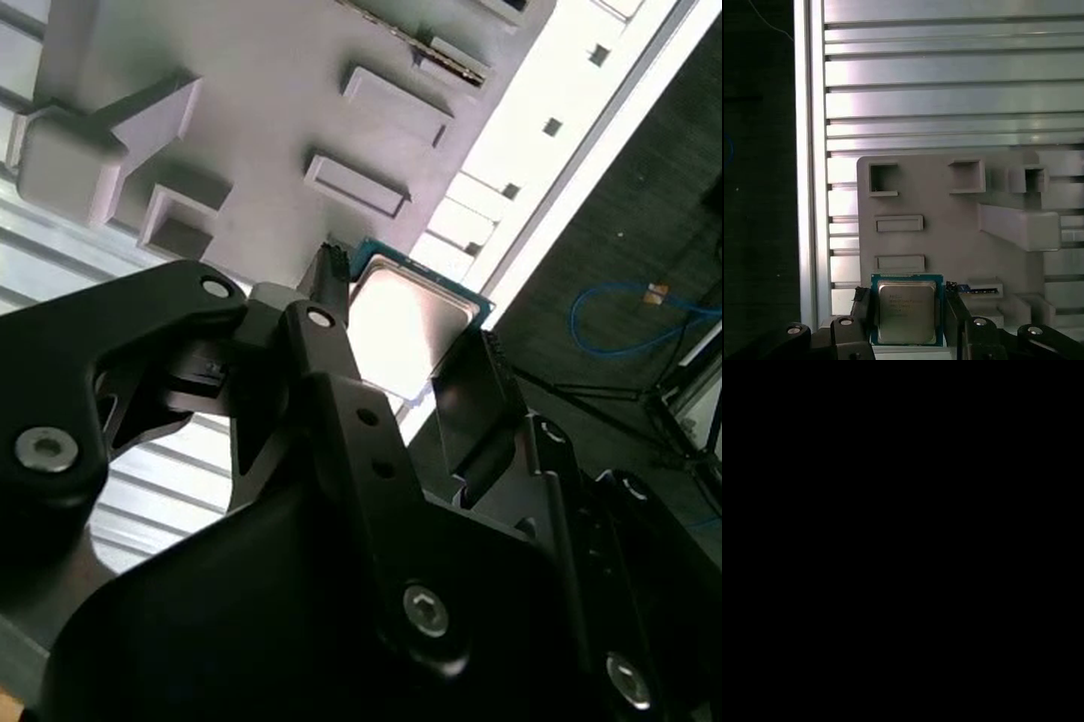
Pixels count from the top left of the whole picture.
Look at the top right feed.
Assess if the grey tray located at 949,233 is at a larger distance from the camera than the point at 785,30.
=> no
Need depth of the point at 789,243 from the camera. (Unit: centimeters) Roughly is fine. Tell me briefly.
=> 118 centimeters from the camera.
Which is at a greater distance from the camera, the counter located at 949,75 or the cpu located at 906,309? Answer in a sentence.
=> The counter is more distant.
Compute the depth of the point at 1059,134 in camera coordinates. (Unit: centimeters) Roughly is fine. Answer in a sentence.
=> I'd say 37 centimeters.
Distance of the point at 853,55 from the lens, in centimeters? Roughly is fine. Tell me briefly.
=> Somewhere near 37 centimeters.
